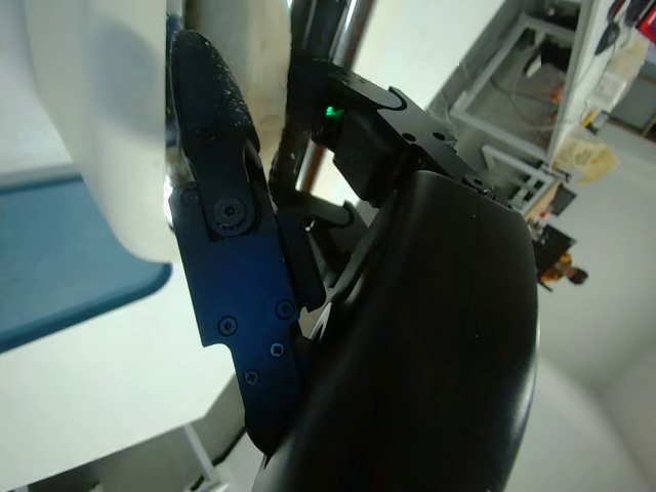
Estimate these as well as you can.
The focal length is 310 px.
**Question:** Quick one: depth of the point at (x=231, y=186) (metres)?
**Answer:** 0.077 metres

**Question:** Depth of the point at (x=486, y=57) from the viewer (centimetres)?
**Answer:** 227.1 centimetres

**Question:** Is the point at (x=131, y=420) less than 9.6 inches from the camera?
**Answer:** nope

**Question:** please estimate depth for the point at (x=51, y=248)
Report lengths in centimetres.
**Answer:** 27.7 centimetres

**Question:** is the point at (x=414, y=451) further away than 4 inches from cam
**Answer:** nope

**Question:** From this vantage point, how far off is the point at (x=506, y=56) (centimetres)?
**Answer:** 232.1 centimetres

